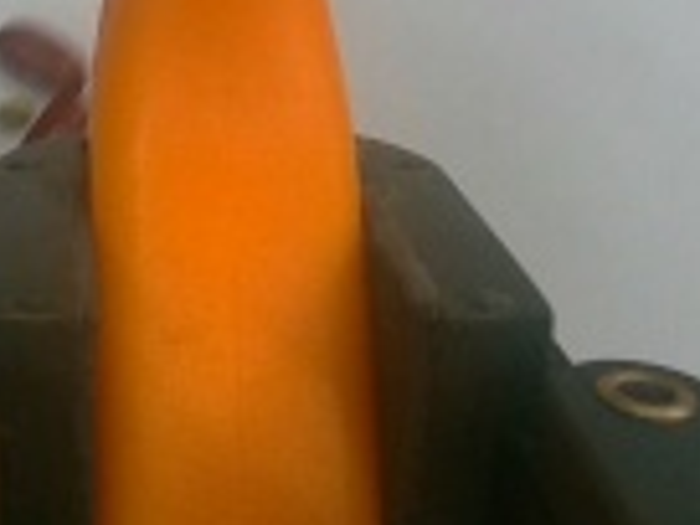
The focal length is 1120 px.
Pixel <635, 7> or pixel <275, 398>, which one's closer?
pixel <275, 398>
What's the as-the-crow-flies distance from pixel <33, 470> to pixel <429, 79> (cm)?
approximately 13.7 centimetres
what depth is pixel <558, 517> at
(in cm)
approximately 7.4 centimetres
